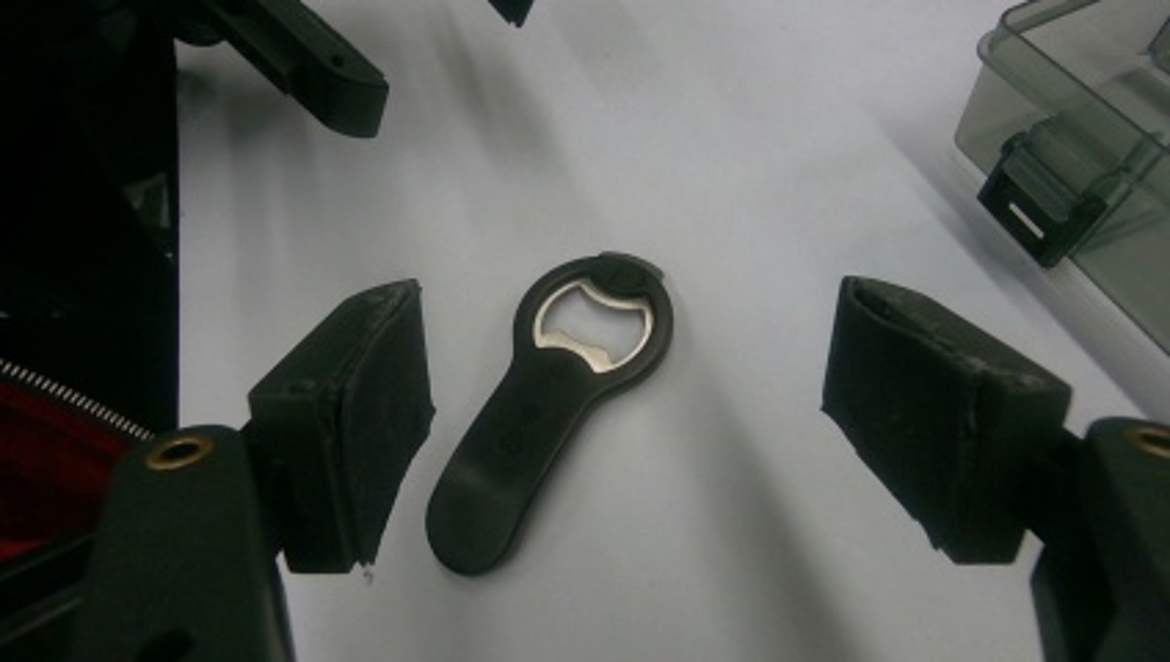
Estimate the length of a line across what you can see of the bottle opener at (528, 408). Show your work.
True size ≈ 9.7 cm
Edge pixels: (427, 538), (644, 262)
Apparent size = sqrt((644 - 427)^2 + (538 - 262)^2) = 351 px
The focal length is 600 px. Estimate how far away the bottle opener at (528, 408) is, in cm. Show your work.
Distance from the camera = focal length * true size / apparent size = 600 * 9.7 / 351 = 16.6 cm
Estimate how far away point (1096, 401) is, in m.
0.140
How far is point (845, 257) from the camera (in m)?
0.172
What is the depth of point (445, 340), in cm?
18.9
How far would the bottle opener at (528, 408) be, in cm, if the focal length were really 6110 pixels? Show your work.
Distance from the camera = focal length * true size / apparent size = 6110 * 9.7 / 351 = 168.9 cm
